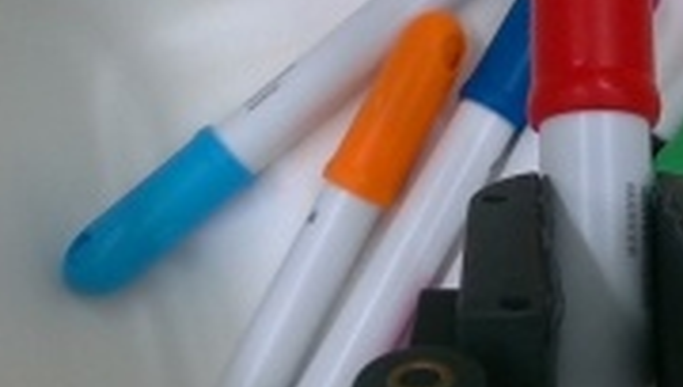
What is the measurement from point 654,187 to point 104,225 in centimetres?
13.3

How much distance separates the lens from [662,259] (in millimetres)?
95

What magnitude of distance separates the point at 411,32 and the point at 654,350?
0.12 m

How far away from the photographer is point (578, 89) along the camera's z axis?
0.10 meters

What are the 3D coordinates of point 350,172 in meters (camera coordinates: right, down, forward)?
(0.003, -0.005, 0.193)

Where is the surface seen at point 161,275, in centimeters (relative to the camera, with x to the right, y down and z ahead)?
(-4.1, 1.9, 21.1)

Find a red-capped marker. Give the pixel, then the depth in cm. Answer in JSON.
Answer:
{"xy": [593, 13], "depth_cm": 10.8}

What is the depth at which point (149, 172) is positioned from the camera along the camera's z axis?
21.5 cm

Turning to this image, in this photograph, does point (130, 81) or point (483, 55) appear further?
point (130, 81)

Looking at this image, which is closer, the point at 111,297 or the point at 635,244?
the point at 635,244

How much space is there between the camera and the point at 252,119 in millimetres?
200

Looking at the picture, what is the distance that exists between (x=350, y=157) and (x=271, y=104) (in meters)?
0.02

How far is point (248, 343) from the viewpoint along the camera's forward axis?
20.0 cm

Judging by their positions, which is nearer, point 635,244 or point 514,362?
point 514,362

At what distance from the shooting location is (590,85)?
10.4 centimetres

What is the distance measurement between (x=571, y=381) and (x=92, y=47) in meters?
0.16

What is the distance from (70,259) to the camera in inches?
7.92

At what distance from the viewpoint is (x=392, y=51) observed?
19.7 cm
